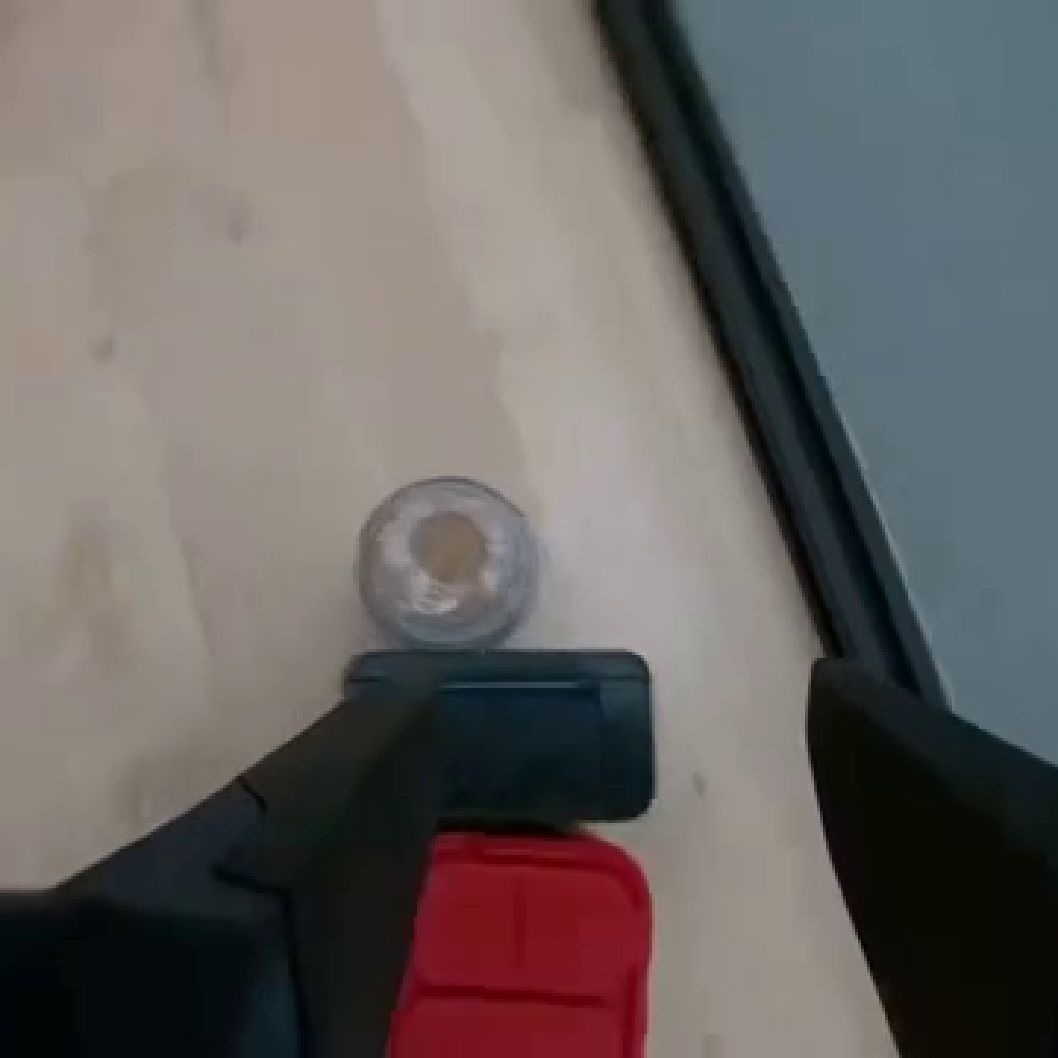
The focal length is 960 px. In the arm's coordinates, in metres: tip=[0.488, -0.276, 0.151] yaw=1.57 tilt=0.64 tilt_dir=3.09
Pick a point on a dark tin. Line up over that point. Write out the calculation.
Dark tin: pixel (509, 733)
Where the gripper would land: (581, 738)
Error right in the picture ≈ -0.013 m
Error up in the picture ≈ 0.000 m
Picture right, in the arm's axes = (cos(yaw), sin(yaw)) = (cos(1.57), sin(1.57)) = (0.001, 1.000)
Picture up, in the arm's axes = (-sin(yaw), cos(yaw)) = (-1.000, 0.001)
Move = error right · picture right + error up · picture up = -0.013 · (0.001, 1.000) + 0.000 · (-1.000, 0.001) = (0.000, -0.013) m
Goal = tip + move = (0.488, -0.276) + (0.000, -0.013) = (0.488, -0.289) m
Distance to move = √(0.000² + (-0.013)²) = 0.013 m
Lined up already (within 0.02 m)? 0.013 < 0.02, so yes
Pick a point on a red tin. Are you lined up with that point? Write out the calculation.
Red tin: pixel (518, 912)
Where the gripper would land: (581, 738)
Error right in the picture ≈ -0.011 m
Error up in the picture ≈ -0.031 m
Picture right, in the arm's axes = (cos(yaw), sin(yaw)) = (cos(1.57), sin(1.57)) = (0.001, 1.000)
Picture up, in the arm's axes = (-sin(yaw), cos(yaw)) = (-1.000, 0.001)
Move = error right · picture right + error up · picture up = -0.011 · (0.001, 1.000) + (-0.031) · (-1.000, 0.001) = (0.031, -0.011) m
Goal = tip + move = (0.488, -0.276) + (0.031, -0.011) = (0.519, -0.287) m
Distance to move = √(0.031² + (-0.011)²) = 0.033 m
Lined up (within 0.02 m)? 0.033 ≥ 0.02, so no
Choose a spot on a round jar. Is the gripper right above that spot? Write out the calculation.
Round jar: pixel (448, 559)
Where the gripper would land: (581, 738)
Error right in the picture ≈ -0.027 m
Error up in the picture ≈ 0.038 m
Picture right, in the arm's axes = (cos(yaw), sin(yaw)) = (cos(1.57), sin(1.57)) = (0.001, 1.000)
Picture up, in the arm's axes = (-sin(yaw), cos(yaw)) = (-1.000, 0.001)
Move = error right · picture right + error up · picture up = -0.027 · (0.001, 1.000) + 0.038 · (-1.000, 0.001) = (-0.038, -0.027) m
Goal = tip + move = (0.488, -0.276) + (-0.038, -0.027) = (0.450, -0.303) m
Distance to move = √((-0.038)² + (-0.027)²) = 0.047 m
Lined up (within 0.02 m)? 0.047 ≥ 0.02, so no
